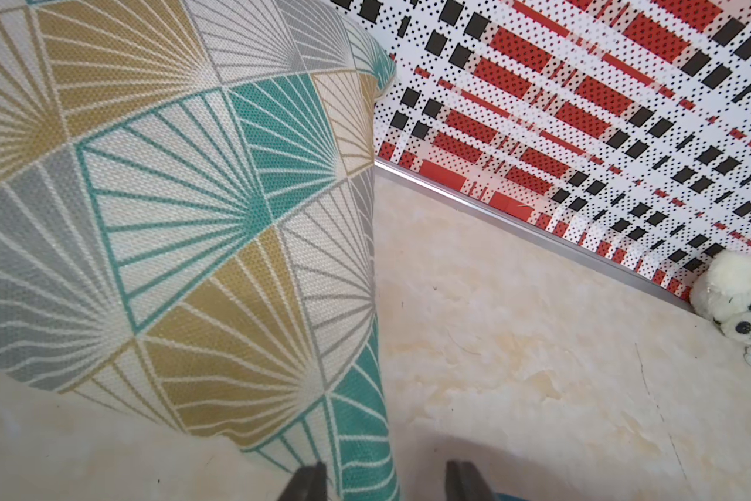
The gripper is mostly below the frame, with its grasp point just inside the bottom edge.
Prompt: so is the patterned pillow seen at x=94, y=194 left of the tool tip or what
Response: yes

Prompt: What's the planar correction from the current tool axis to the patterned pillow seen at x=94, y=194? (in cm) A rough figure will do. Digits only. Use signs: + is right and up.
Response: (-11, 4)

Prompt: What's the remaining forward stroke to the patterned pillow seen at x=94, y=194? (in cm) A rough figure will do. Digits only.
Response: 9

